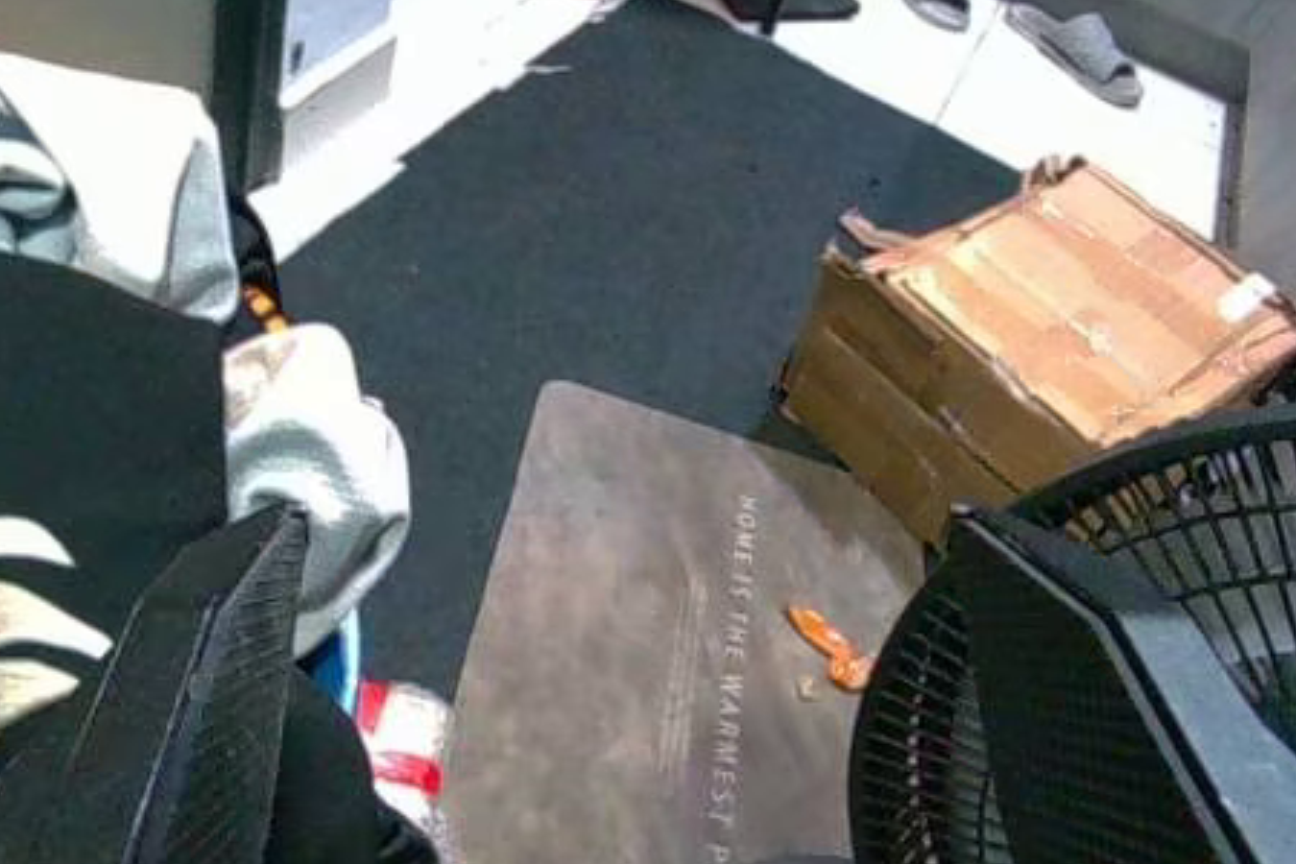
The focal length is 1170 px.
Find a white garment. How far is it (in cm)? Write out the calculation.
Pixel: (312, 444)
Opposite edges: (251, 340), (368, 590)
Apparent size = √((368 − 251)² + (590 − 340)²) = 276 px
Real size ≈ 5.9 cm
Distance from the camera = focal length × real size ÷ apparent size = 1170 × 5.9 ÷ 276 = 25.0 cm
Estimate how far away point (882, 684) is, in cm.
44.2
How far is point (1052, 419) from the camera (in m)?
0.886
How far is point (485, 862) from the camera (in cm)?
76.7
